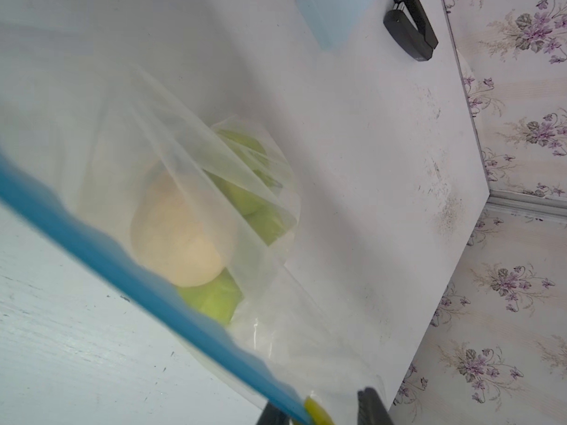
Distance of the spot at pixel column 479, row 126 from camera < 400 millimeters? No
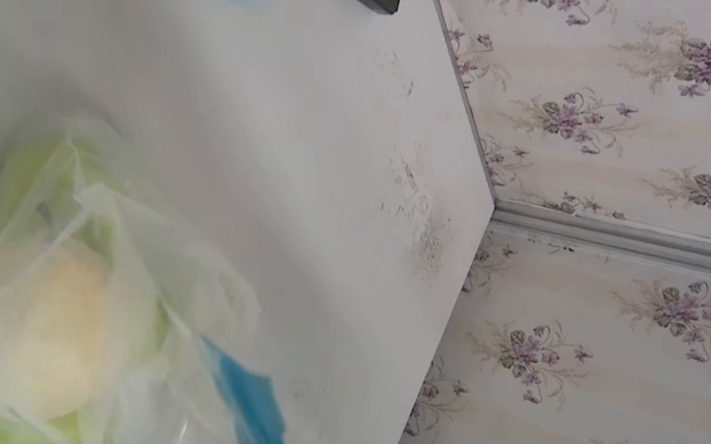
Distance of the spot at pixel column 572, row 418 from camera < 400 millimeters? No
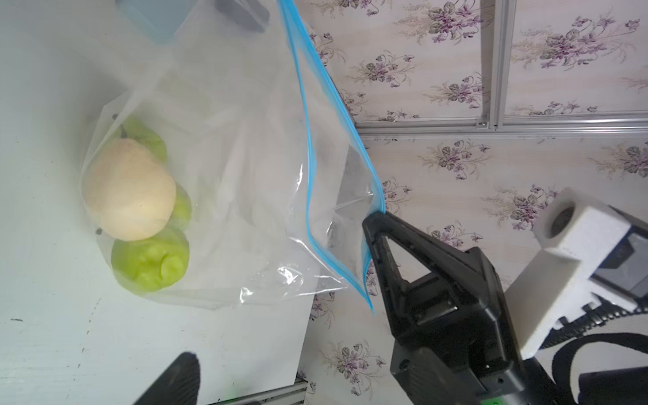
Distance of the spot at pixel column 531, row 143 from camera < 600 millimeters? No
